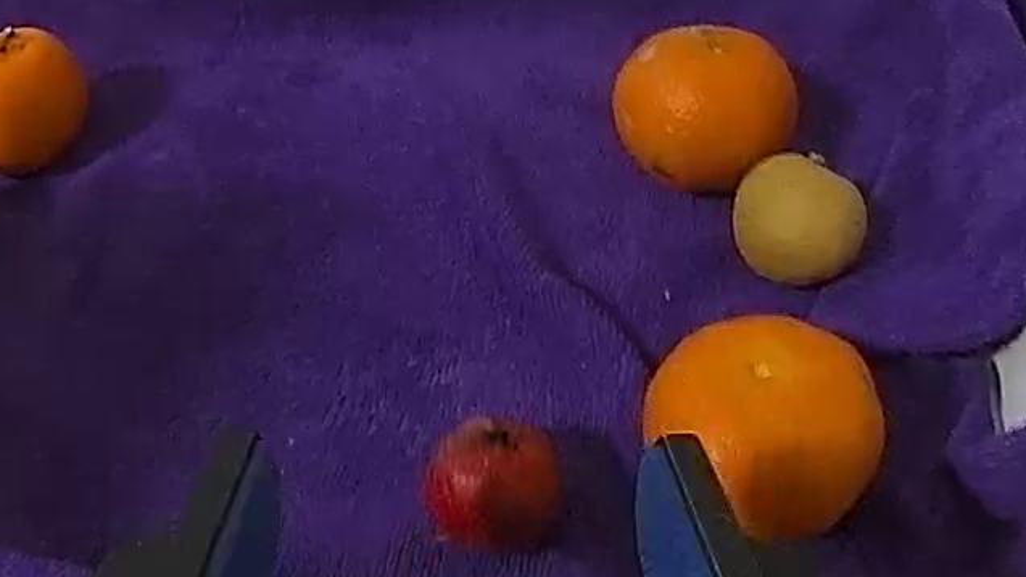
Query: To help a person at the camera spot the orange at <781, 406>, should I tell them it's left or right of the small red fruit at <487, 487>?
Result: Right
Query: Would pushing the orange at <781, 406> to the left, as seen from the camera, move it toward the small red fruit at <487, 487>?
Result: Yes
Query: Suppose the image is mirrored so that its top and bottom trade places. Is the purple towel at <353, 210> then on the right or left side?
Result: Left
